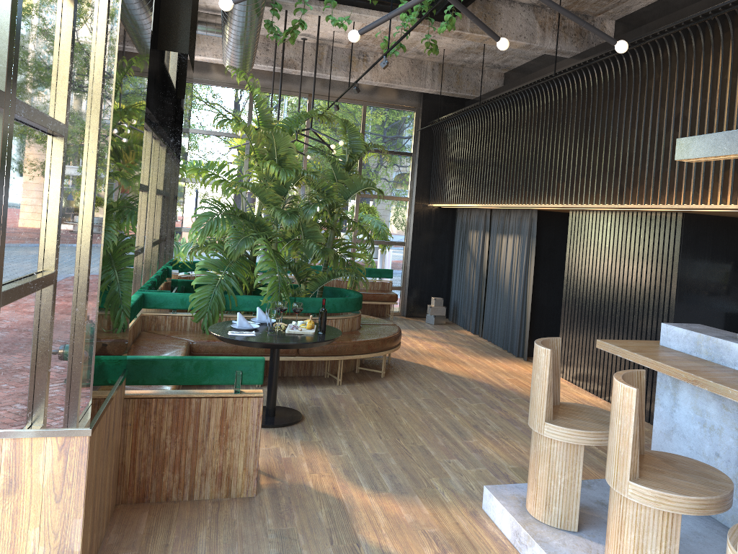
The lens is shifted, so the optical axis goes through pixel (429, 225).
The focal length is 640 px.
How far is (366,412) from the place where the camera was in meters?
5.79

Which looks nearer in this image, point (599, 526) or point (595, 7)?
point (599, 526)

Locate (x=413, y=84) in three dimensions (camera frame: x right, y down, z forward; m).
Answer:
(-0.28, -2.36, 10.73)

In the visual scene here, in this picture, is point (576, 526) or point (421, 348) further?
point (421, 348)

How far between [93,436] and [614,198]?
15.6 feet

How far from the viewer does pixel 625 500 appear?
9.30 ft

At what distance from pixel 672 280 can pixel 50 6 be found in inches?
207

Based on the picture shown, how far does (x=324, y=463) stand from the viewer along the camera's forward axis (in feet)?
14.9

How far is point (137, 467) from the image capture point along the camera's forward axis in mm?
3727

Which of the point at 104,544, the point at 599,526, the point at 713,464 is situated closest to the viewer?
the point at 104,544

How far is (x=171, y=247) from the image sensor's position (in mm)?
6532

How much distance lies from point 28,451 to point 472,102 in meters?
9.55

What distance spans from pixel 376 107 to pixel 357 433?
7321 mm

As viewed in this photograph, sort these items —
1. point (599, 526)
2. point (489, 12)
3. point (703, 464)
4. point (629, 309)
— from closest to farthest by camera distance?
point (703, 464)
point (599, 526)
point (629, 309)
point (489, 12)

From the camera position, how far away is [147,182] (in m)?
6.44

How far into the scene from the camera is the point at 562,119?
23.4 feet

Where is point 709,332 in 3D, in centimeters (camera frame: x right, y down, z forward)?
(178, 68, 406)

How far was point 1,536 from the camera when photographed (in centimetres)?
265

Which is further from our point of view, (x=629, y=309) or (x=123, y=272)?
(x=629, y=309)

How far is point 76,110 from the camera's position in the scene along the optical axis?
8.80ft

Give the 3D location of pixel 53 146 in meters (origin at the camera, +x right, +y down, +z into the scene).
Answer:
(-1.57, -0.33, 2.66)

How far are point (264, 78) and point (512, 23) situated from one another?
194 inches

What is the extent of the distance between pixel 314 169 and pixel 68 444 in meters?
8.67
